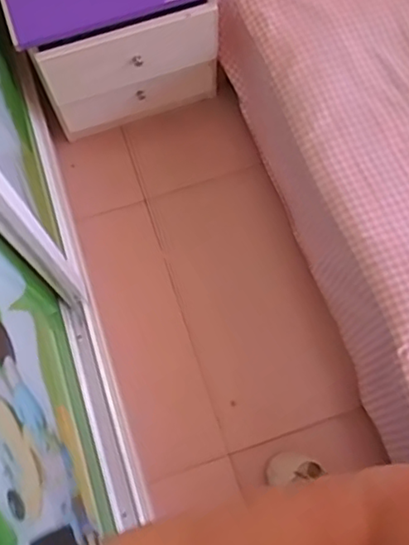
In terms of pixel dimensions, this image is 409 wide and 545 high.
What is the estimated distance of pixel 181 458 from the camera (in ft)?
4.256

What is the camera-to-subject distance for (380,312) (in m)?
1.027

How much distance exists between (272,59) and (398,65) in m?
0.245

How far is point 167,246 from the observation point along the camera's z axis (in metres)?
1.367

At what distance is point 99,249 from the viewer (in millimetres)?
1397

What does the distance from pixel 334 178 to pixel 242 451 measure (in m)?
0.587

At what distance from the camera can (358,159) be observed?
3.633 feet

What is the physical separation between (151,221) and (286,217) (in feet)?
1.026

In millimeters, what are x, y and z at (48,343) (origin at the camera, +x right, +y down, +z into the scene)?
(-298, 134, 1156)

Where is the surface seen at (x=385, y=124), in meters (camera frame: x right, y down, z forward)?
(0.342, -0.280, 1.116)

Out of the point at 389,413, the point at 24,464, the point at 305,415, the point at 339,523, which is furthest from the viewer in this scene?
the point at 305,415

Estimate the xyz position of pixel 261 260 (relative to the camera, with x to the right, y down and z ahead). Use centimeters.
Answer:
(12.5, -2.9, 132.9)

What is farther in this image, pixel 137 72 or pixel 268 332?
pixel 268 332

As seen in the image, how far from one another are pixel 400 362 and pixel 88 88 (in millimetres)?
783

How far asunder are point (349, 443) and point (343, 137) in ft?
2.024

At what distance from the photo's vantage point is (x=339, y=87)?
1.132 metres

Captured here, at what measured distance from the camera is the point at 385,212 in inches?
42.13

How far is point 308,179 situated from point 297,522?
91.6cm

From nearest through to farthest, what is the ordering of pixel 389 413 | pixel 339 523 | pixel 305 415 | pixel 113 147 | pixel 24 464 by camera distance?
pixel 339 523 < pixel 24 464 < pixel 389 413 < pixel 305 415 < pixel 113 147

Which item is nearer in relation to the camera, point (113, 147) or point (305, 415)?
point (305, 415)

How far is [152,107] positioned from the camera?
138.5 cm

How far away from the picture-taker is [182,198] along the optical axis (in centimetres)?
139.7

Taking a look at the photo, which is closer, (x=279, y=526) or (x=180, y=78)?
(x=279, y=526)
